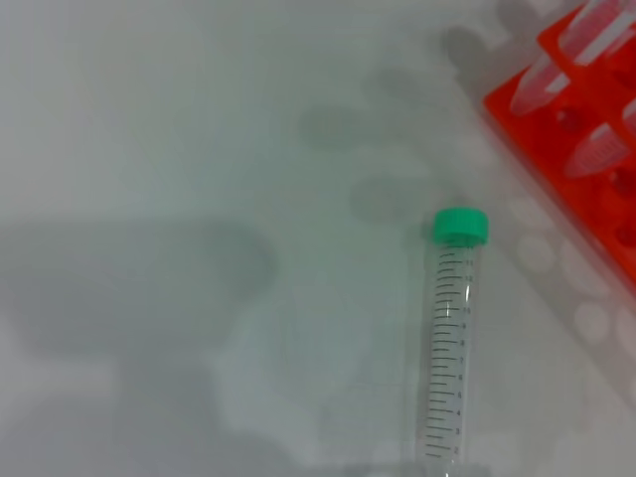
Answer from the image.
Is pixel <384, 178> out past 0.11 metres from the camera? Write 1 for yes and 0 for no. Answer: 1
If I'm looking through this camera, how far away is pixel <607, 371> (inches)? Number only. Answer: 10.1
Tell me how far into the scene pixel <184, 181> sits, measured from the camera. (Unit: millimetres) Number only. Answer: 242
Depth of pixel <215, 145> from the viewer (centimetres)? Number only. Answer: 24.9
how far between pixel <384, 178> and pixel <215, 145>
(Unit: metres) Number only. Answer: 0.073
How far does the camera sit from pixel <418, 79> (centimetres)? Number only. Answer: 27.7
